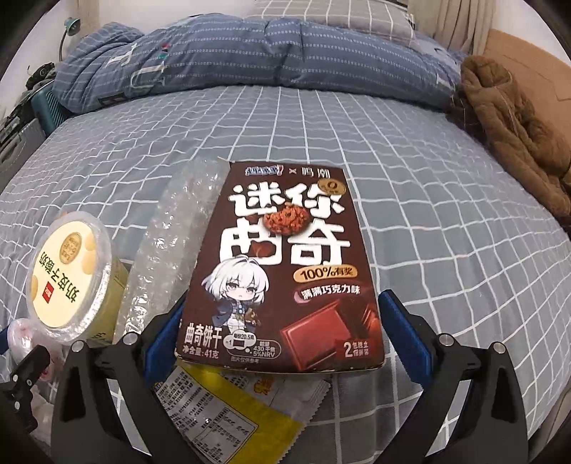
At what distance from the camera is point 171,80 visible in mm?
465

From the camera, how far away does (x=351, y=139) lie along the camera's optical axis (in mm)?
320

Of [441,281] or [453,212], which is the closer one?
[441,281]

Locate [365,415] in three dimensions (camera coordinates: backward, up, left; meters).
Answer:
(-0.098, -0.116, -0.048)

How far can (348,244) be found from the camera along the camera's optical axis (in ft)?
0.382

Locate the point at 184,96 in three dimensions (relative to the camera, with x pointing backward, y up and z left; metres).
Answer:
(-0.466, 0.372, 0.292)

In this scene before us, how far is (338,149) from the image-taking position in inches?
11.45

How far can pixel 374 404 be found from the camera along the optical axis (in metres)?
0.103

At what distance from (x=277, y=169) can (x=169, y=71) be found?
2.006ft

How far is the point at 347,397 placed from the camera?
106mm

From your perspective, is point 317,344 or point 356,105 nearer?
point 317,344

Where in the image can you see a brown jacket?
(507,121)

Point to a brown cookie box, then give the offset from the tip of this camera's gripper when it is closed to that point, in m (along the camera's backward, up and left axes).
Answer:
(286,271), offset (0.026, 0.018, 0.003)

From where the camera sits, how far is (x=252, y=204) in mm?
133

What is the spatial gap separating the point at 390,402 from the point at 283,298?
10.9cm

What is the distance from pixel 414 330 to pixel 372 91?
2.212ft

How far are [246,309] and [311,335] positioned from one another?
30 millimetres

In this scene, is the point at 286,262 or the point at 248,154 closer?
the point at 286,262

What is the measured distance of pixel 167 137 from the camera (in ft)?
0.998
